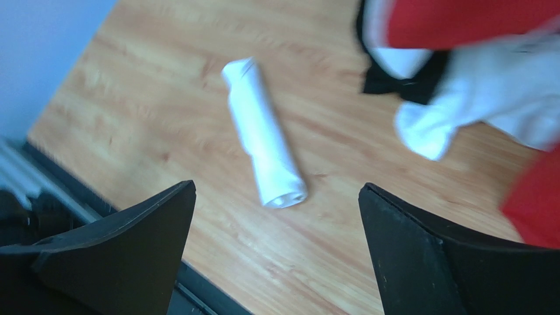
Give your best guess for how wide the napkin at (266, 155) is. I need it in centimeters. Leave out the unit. 7
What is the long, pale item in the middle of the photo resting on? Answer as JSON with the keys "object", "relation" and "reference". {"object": "long pale item", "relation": "on", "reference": "brown surface"}
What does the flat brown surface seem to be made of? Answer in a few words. Wood or wood-look laminate
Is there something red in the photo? Yes, there are blurry red shapes on the right side.
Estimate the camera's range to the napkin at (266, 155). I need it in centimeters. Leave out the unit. 40
